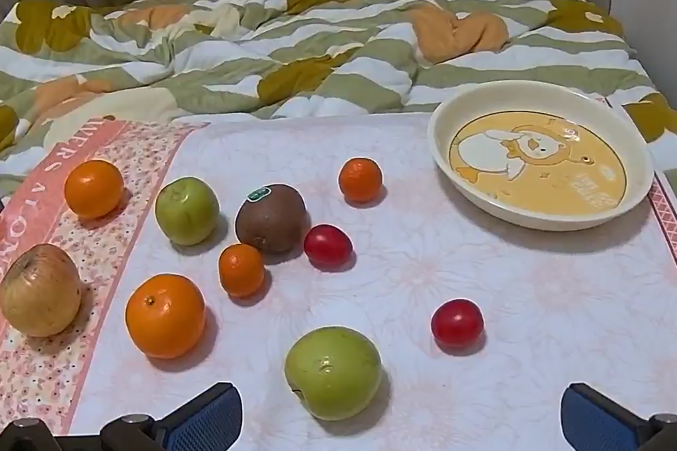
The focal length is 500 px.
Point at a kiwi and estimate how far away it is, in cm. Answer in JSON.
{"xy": [273, 218], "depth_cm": 36.2}
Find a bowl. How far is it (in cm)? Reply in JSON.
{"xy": [545, 157], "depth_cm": 44.4}
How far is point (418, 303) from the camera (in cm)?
35.4
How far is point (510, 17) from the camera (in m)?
1.021
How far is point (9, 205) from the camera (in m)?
0.421
